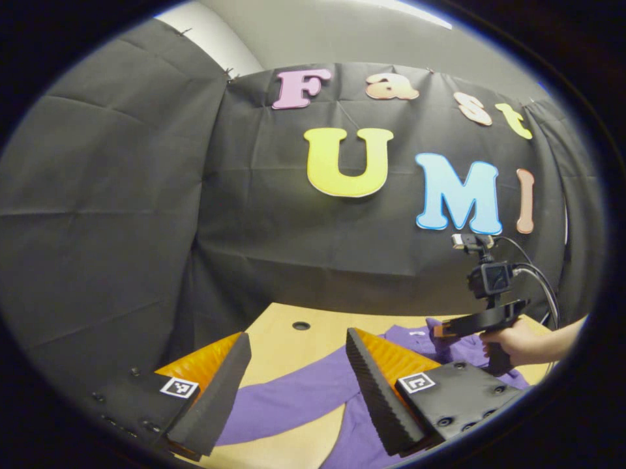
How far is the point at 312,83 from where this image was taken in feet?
2.91

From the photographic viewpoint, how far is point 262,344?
18.85 inches

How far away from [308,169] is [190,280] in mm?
835

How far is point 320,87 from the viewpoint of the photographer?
0.86 metres

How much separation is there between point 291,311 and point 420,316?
54.6 cm

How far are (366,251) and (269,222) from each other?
0.42 m

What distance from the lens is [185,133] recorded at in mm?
768

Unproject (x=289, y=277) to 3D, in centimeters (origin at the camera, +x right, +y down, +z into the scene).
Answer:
(-9.3, 19.9, 83.3)

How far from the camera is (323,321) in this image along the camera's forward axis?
0.67m

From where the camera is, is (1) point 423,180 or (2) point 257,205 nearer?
(1) point 423,180

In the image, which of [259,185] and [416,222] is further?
[259,185]

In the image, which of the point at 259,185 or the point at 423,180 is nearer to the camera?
the point at 423,180

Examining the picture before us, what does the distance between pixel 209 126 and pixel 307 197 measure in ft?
2.57

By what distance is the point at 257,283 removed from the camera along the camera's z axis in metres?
0.86

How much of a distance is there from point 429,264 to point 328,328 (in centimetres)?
47.1

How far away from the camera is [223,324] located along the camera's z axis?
0.94 meters

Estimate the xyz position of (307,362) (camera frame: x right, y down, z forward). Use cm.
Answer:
(-0.6, 35.9, 42.5)

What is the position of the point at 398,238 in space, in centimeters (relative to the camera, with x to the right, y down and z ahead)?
(32.5, 1.7, 74.9)

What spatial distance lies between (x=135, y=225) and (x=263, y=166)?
620 millimetres

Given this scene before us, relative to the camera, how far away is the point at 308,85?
0.89 m

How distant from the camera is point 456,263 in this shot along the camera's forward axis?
698mm
